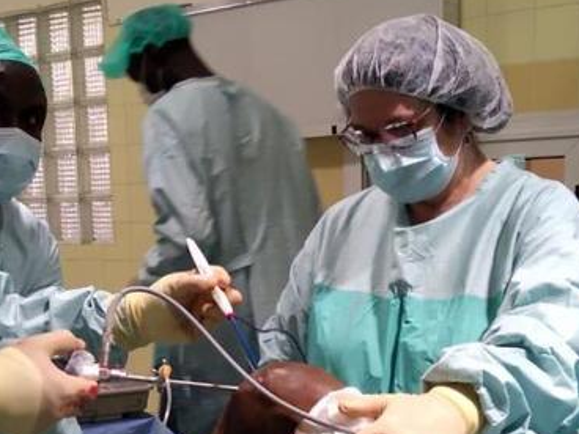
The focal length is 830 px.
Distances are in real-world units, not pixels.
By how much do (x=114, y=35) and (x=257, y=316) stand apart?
1673 mm

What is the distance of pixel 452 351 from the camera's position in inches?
41.4

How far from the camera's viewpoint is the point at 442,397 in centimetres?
102

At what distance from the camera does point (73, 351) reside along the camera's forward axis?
0.96 meters

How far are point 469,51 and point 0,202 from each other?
1062mm

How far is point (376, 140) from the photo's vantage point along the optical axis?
1.39 metres

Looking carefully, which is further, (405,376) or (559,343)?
(405,376)

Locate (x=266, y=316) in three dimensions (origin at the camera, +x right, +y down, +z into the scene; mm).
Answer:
(-58, 245, 2021)

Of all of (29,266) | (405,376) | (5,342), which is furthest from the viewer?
(29,266)

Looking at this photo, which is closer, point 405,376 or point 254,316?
point 405,376

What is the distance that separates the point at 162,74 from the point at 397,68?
0.99 metres

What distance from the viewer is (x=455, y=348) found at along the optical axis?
1061 mm

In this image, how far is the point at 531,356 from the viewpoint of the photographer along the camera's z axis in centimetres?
107

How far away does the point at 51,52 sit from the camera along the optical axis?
3.45m

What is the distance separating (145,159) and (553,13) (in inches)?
50.0

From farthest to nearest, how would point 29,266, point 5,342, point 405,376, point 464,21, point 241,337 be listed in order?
point 464,21 > point 29,266 > point 241,337 > point 405,376 > point 5,342

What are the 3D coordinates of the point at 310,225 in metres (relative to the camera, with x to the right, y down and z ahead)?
(0.05, 0.02, 2.13)

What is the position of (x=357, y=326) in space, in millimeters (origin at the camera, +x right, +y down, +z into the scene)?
(108, 176, 1339)

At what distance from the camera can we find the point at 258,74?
278 cm

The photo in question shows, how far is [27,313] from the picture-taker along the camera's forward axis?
1.28 m

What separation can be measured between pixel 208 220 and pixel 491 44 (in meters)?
1.09

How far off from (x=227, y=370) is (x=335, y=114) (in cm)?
99
